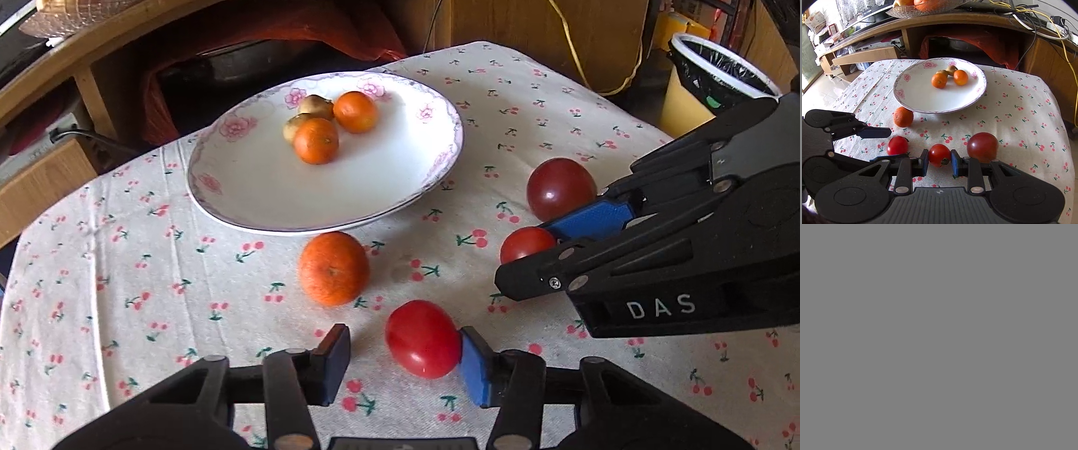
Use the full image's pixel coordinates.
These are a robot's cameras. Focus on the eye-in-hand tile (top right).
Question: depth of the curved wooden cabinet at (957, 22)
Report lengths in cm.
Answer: 27 centimeters

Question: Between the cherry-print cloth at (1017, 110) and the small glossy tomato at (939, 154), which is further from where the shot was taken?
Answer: The cherry-print cloth

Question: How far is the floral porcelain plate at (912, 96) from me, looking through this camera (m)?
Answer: 0.25 meters

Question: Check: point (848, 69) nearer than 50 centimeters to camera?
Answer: No

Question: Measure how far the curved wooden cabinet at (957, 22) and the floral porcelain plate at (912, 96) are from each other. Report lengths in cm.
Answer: 24 centimeters

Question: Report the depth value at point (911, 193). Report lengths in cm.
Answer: 6 centimeters

